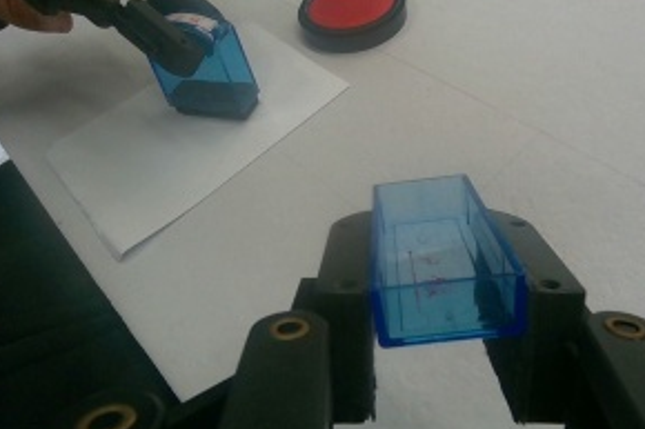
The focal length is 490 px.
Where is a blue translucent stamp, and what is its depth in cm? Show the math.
Position in the image: (421, 298)
Edges: (372, 265), (512, 253)
Apparent size = √((512 - 372)² + (265 - 253)²) = 141 px
Actual size ≈ 2.4 cm
Depth = focal length × actual size / apparent size = 490 × 2.4 / 141 = 8.3 cm
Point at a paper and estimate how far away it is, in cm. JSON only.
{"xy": [147, 161], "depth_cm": 26.5}
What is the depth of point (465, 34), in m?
0.290
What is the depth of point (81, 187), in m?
0.260
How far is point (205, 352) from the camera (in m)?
0.198
